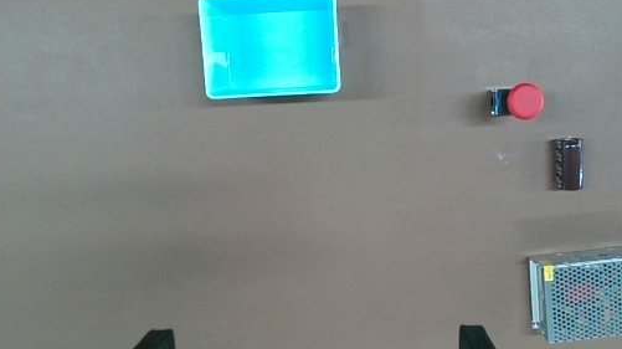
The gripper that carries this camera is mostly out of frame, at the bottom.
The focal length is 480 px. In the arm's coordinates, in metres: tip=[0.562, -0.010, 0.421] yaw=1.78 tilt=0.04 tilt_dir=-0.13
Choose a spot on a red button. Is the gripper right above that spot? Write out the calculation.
Red button: at (527, 98)
Where the gripper would land: (347, 162)
Offset right in the picture ≈ 0.193 m
Offset up in the picture ≈ 0.076 m
Picture right, in the arm's axes = (cos(yaw), sin(yaw)) = (cos(1.78), sin(1.78)) = (-0.208, 0.978)
Picture up, in the arm's axes = (-sin(yaw), cos(yaw)) = (-0.978, -0.208)
Move = offset right × picture right + offset up × picture up = 0.193 × (-0.208, 0.978) + 0.076 × (-0.978, -0.208) = (-0.114, 0.173) m
Goal = tip + move = (0.562, -0.010) + (-0.114, 0.173) = (0.448, 0.163) m
Length of the move = √((-0.114)² + 0.173²) = 0.207 m
Lined up (within 0.02 m)? 0.207 ≥ 0.02, so no
